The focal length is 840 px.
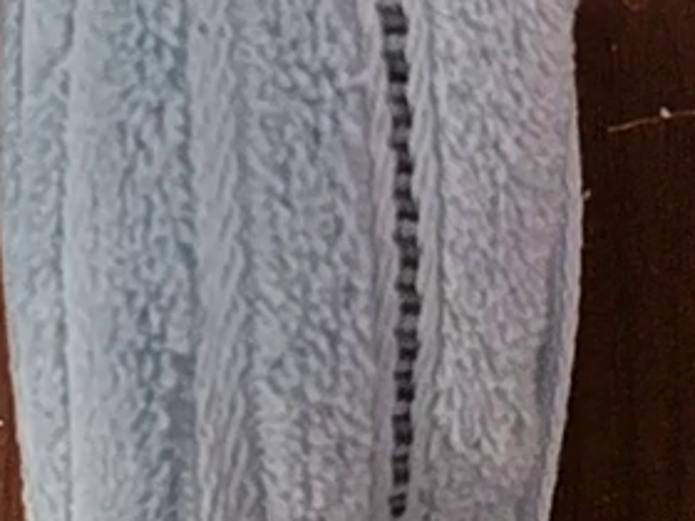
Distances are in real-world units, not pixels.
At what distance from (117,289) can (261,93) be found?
0.020 metres

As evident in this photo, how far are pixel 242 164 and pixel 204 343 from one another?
15 millimetres

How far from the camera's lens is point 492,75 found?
2.74 inches

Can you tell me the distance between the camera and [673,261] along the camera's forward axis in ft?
0.331

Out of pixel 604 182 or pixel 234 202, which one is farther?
pixel 604 182

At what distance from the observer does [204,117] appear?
6.7cm

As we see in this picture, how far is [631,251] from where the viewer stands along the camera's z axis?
4.07 inches

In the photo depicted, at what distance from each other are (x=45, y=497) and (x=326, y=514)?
0.026 m

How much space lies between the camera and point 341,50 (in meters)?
0.066

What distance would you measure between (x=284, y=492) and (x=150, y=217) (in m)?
0.025

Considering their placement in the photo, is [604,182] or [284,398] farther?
[604,182]

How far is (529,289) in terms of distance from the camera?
74mm

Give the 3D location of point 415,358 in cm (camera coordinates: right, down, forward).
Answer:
(0.6, 0.8, 6.9)

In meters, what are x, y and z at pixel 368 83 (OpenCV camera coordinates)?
(0.002, -0.014, 0.067)

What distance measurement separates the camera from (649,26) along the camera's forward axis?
0.344 ft

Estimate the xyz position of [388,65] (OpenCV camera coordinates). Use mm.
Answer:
(3, -16, 67)

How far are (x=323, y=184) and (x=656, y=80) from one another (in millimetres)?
59

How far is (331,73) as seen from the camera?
0.066 m

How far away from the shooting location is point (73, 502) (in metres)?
0.070
